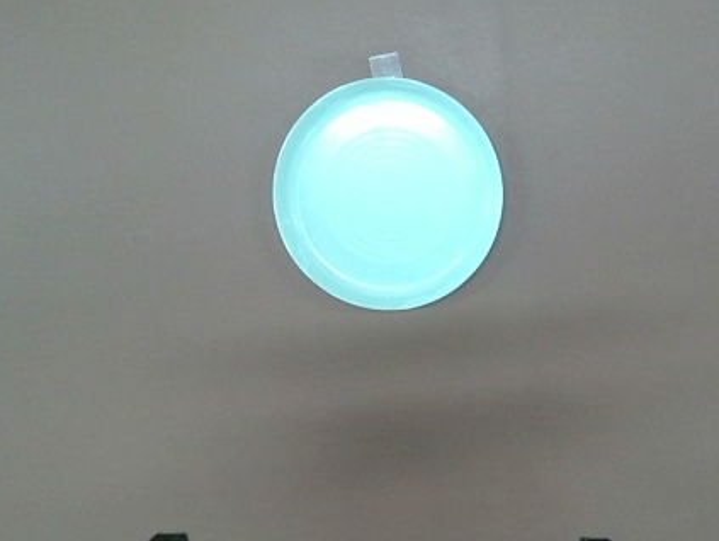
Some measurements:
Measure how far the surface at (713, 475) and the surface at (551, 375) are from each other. 6.8 inches
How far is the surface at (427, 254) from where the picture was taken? 21.4 inches
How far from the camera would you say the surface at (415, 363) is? 22.1 inches
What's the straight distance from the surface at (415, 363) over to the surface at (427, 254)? 3.7 inches
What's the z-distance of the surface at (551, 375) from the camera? 21.6 inches
